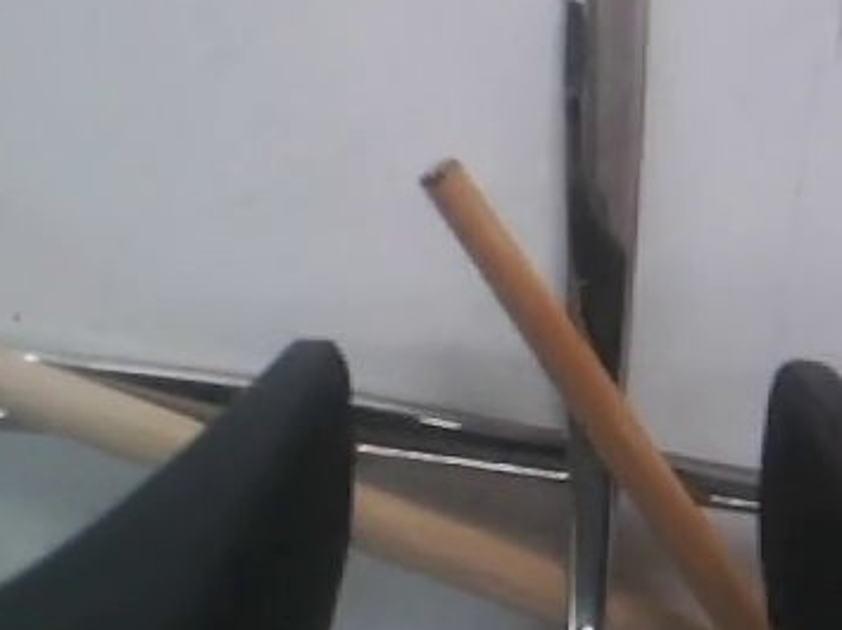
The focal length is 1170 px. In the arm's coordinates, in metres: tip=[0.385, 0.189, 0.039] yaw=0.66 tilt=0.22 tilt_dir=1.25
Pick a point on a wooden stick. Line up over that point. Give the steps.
Wooden stick: pixel (614, 431)
Where the gripper would land: (514, 363)
Gap right in the image ~ 0.011 m
Gap up in the image ~ -0.005 m
Image right, in the arm's axes = (cos(yaw), sin(yaw)) = (cos(0.66), sin(0.66)) = (0.790, 0.613)
Image up, in the arm's axes = (-sin(yaw), cos(yaw)) = (-0.613, 0.790)
Move = gap right * image right + gap up * image up = 0.011 * (0.790, 0.613) + (-0.005) * (-0.613, 0.790) = (0.012, 0.003) m
Target = tip + move = (0.385, 0.189) + (0.012, 0.003) = (0.397, 0.192) m
Distance to move = sqrt(0.012**2 + 0.003**2) = 0.012 m
Lined up before the move (within 0.02 m)? 0.012 < 0.02, so yes
